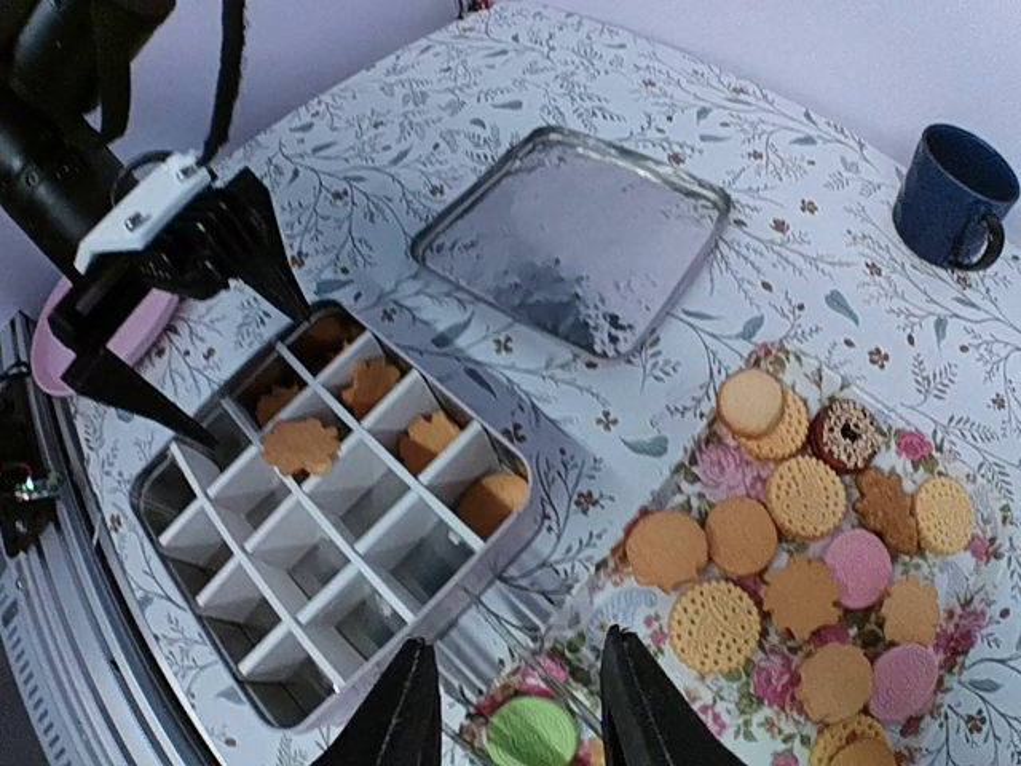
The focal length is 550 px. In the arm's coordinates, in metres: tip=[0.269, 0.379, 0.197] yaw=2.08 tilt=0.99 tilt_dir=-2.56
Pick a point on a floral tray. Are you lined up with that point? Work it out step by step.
Floral tray: at (750, 706)
Spot straight below the gripper: (563, 670)
Offset right in the image ~ 0.094 m
Offset up in the image ~ -0.029 m
Image right, in the arm's axes = (cos(yaw), sin(yaw)) = (cos(2.08), sin(2.08)) = (-0.487, 0.873)
Image up, in the arm's axes = (-sin(yaw), cos(yaw)) = (-0.873, -0.487)
Move = offset right * image right + offset up * image up = 0.094 * (-0.487, 0.873) + (-0.029) * (-0.873, -0.487) = (-0.020, 0.096) m
Goal = tip + move = (0.269, 0.379) + (-0.020, 0.096) = (0.249, 0.475) m
Length of the move = sqrt((-0.020)**2 + 0.096**2) = 0.098 m
Lined up (within 0.02 m)? 0.098 >= 0.02, so no
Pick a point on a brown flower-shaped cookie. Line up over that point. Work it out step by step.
Brown flower-shaped cookie: at (299, 446)
Spot straight below the gripper: (563, 670)
Offset right in the image ~ -0.127 m
Offset up in the image ~ 0.107 m
Image right, in the arm's axes = (cos(yaw), sin(yaw)) = (cos(2.08), sin(2.08)) = (-0.487, 0.873)
Image up, in the arm's axes = (-sin(yaw), cos(yaw)) = (-0.873, -0.487)
Move = offset right * image right + offset up * image up = -0.127 * (-0.487, 0.873) + 0.107 * (-0.873, -0.487) = (-0.032, -0.163) m
Goal = tip + move = (0.269, 0.379) + (-0.032, -0.163) = (0.237, 0.216) m
Length of the move = sqrt((-0.032)**2 + (-0.163)**2) = 0.166 m
Lined up already (within 0.02 m)? 0.166 >= 0.02, so no
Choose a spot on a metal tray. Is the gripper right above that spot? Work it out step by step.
Metal tray: at (583, 235)
Spot straight below the gripper: (563, 670)
Offset right in the image ~ 0.033 m
Offset up in the image ~ 0.282 m
Image right, in the arm's axes = (cos(yaw), sin(yaw)) = (cos(2.08), sin(2.08)) = (-0.487, 0.873)
Image up, in the arm's axes = (-sin(yaw), cos(yaw)) = (-0.873, -0.487)
Move = offset right * image right + offset up * image up = 0.033 * (-0.487, 0.873) + 0.282 * (-0.873, -0.487) = (-0.262, -0.109) m
Goal = tip + move = (0.269, 0.379) + (-0.262, -0.109) = (0.007, 0.270) m
Length of the move = sqrt((-0.262)**2 + (-0.109)**2) = 0.284 m
Lined up (within 0.02 m)? 0.284 >= 0.02, so no
